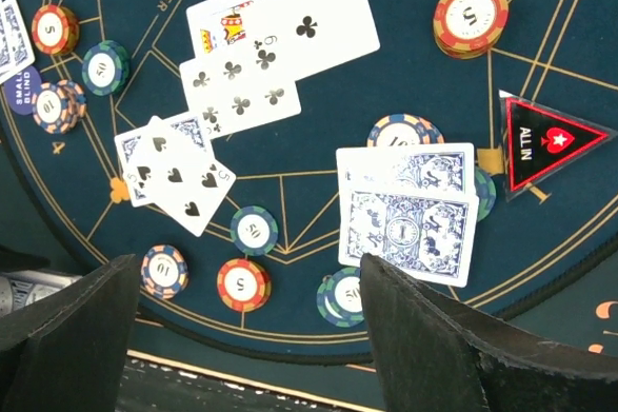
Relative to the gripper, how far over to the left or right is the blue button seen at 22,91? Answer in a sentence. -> It comes to 209 mm left.
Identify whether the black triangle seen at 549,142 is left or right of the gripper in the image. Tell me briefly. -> Right for the black triangle seen at 549,142.
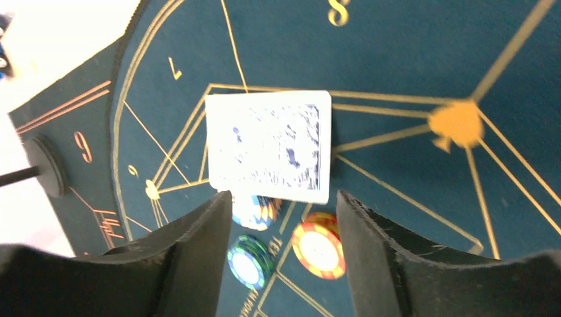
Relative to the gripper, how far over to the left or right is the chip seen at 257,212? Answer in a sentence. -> It comes to 18 mm left.
